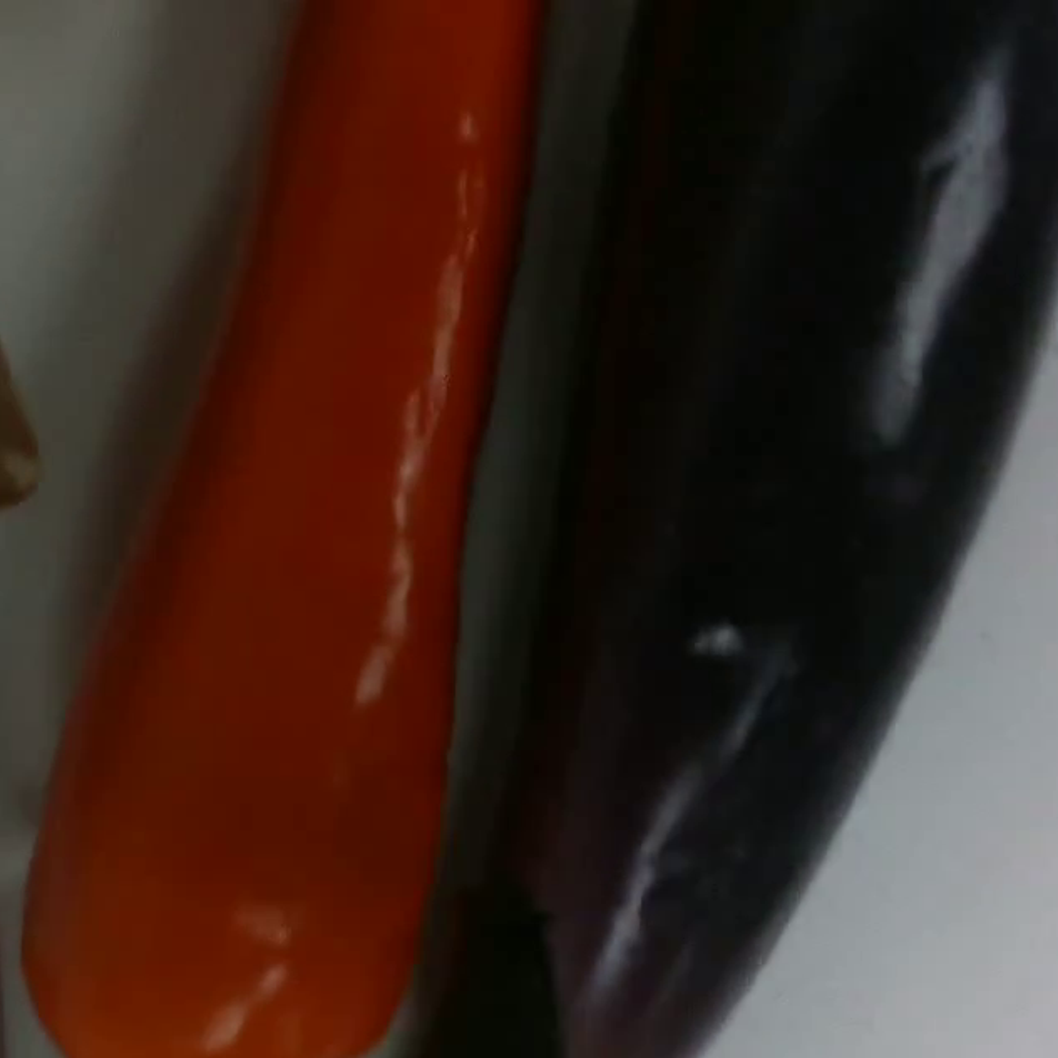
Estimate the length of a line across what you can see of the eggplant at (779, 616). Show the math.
True size ≈ 3.6 cm
Opposite edges: (555, 561), (923, 652)
Apparent size = √((923 − 555)² + (652 − 561)²) = 379 px
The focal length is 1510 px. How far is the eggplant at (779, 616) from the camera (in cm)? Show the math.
Depth = focal length × true size / apparent size = 1510 × 3.6 / 379 = 14.3 cm
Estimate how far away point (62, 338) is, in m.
0.172
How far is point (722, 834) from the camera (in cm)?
14.5
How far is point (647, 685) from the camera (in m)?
0.143
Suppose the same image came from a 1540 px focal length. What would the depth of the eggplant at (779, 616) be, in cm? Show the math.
Depth = focal length × true size / apparent size = 1540 × 3.6 / 379 = 14.6 cm
